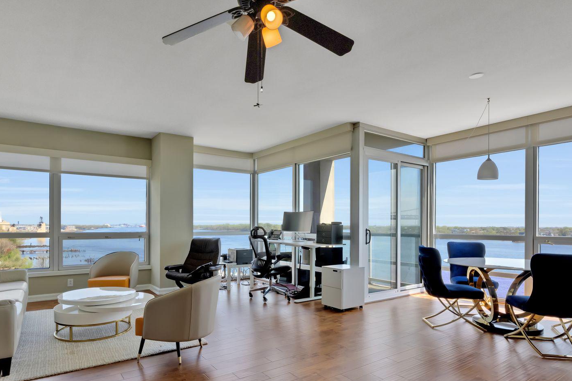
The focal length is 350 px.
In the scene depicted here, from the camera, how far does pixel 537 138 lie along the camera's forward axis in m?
5.40

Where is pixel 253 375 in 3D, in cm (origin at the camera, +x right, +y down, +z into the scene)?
(-28, 157, 281)

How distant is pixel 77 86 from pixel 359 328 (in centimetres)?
446

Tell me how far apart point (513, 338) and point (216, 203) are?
569cm

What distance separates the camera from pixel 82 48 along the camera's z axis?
3.21m

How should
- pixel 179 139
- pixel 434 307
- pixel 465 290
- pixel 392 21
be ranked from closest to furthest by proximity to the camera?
pixel 392 21 < pixel 465 290 < pixel 434 307 < pixel 179 139

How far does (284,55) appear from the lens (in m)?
3.41

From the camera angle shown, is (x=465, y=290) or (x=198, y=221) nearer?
(x=465, y=290)

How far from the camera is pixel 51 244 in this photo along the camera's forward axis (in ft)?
18.2

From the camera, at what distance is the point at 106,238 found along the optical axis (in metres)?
6.10

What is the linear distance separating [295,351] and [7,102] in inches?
193

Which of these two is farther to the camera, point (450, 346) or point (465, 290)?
point (465, 290)

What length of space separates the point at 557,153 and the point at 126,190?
7.00 metres

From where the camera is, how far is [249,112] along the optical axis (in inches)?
206

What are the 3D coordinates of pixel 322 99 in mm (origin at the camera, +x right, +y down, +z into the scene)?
(454, -1165, 4692)

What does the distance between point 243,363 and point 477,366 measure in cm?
212

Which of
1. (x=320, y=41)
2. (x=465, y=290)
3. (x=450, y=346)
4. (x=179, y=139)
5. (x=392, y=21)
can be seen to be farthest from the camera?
(x=179, y=139)

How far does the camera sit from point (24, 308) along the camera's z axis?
3665 millimetres

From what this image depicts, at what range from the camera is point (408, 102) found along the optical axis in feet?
15.8

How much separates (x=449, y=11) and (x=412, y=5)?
1.03ft

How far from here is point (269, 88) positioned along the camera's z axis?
425 centimetres

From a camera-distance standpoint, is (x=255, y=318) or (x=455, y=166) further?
(x=455, y=166)

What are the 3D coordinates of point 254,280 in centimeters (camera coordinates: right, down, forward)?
(-63, 175, 655)
